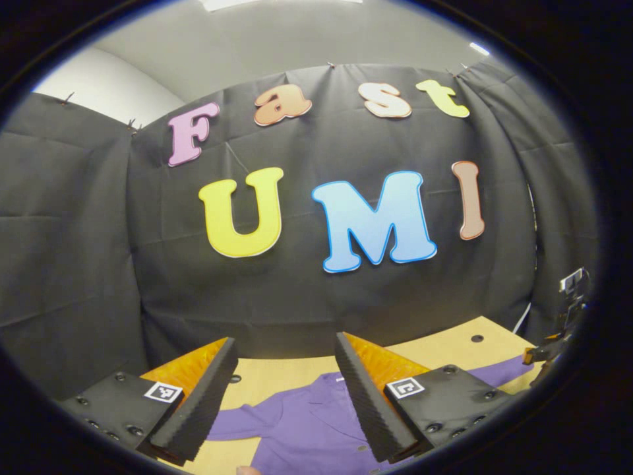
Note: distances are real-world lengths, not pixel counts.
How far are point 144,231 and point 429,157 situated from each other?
1323 mm

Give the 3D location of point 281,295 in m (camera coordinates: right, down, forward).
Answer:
(-0.120, 0.232, 0.712)

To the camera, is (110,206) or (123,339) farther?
(110,206)

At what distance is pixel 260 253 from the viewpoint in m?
0.735

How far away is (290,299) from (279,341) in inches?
8.10

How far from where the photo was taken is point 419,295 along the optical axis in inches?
26.68

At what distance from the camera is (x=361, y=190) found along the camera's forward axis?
2.304ft

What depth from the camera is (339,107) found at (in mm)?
721

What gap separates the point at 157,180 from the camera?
31.15 inches

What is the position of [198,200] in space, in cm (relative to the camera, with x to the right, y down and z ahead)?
(-48.4, -18.2, 76.7)

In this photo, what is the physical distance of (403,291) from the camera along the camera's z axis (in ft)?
2.227

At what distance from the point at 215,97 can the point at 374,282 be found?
1.259 m

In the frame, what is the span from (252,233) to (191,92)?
108.77 inches

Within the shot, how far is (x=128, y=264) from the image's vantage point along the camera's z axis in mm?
775

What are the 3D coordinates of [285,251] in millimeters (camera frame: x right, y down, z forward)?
(-107, 56, 720)

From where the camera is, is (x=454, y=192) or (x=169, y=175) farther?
(x=169, y=175)

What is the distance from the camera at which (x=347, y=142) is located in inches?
28.08

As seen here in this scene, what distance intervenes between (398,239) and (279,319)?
528 mm

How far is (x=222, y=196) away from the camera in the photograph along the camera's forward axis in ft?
2.478

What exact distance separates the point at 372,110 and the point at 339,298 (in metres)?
0.843
